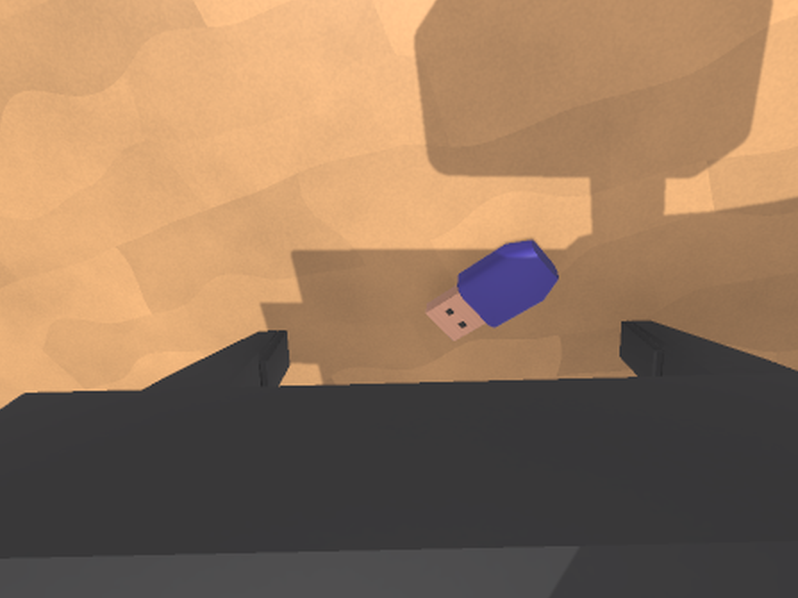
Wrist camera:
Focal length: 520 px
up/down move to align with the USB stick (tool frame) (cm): up: 1.7
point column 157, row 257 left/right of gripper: left
